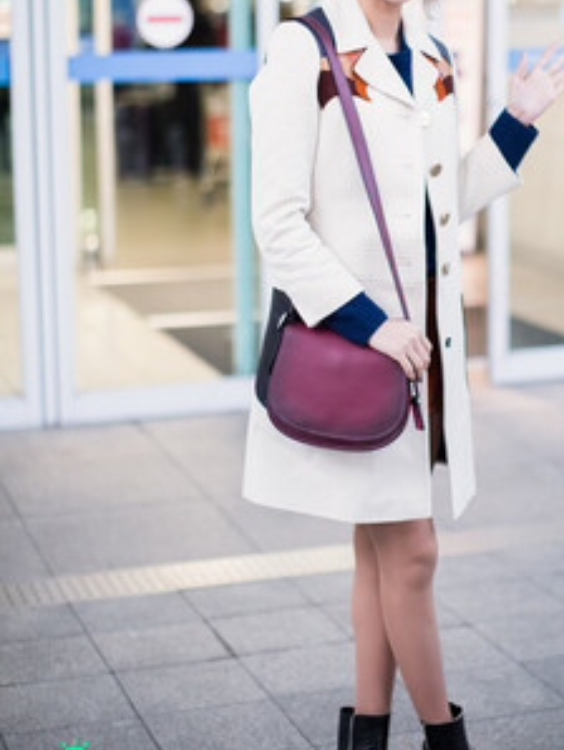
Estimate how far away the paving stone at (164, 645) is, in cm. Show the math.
Opposite edges: (103, 654), (218, 639)
Physical size ≈ 33.7 cm
Apparent size = √((218 - 103)² + (654 - 639)²) = 116 px
Focal length ≈ 1750 px
Depth = focal length × physical size / apparent size = 1750 × 33.7 / 116 = 508.4 cm
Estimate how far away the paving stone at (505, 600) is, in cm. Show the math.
Opposite edges: (436, 602), (559, 602)
Physical size ≈ 39.0 cm
Apparent size = 559 - 436 = 123 px
Depth = focal length × physical size / apparent size = 1750 × 39.0 / 123 = 554.9 cm
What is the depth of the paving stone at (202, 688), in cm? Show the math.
Opposite edges: (129, 694), (253, 679)
Physical size ≈ 34.1 cm
Apparent size = √((253 - 129)² + (694 - 679)²) = 125 px
Depth = focal length × physical size / apparent size = 1750 × 34.1 / 125 = 477.4 cm
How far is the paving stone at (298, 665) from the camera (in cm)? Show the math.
Opposite edges: (244, 663), (351, 659)
Physical size ≈ 30.2 cm
Apparent size = √((351 - 244)² + (663 - 659)²) = 107 px
Depth = focal length × physical size / apparent size = 1750 × 30.2 / 107 = 493.9 cm
